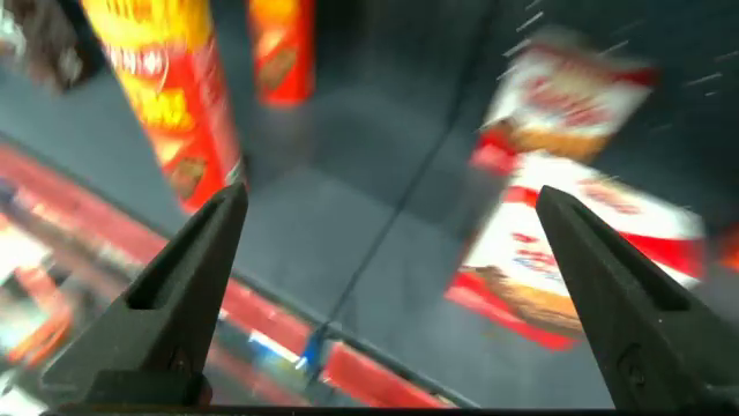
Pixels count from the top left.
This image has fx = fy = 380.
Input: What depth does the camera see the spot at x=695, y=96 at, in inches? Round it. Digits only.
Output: 14
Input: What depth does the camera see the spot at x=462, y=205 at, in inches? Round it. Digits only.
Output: 15
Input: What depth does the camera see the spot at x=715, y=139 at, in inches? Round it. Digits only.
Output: 14
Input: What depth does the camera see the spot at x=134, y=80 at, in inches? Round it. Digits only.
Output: 9
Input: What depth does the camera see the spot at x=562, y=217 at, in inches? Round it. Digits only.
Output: 4
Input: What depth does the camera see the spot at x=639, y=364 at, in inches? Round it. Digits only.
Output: 3
